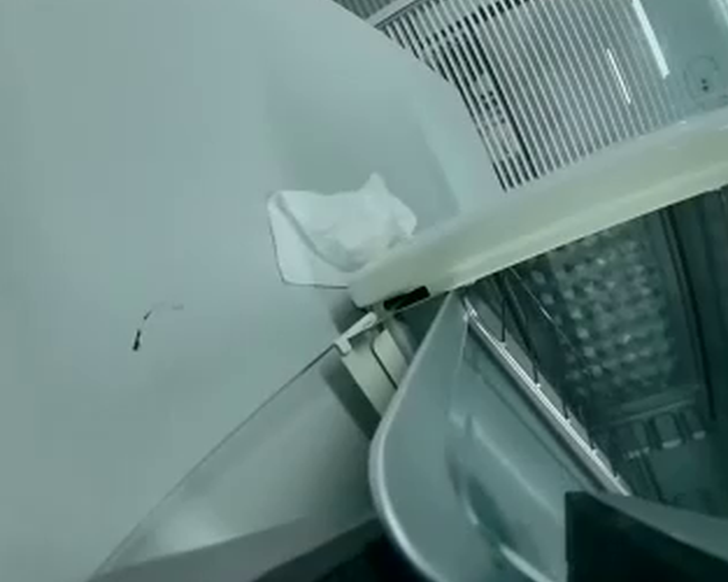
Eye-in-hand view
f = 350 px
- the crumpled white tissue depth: 21 cm.
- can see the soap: N.
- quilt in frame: N.
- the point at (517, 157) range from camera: 81 cm.
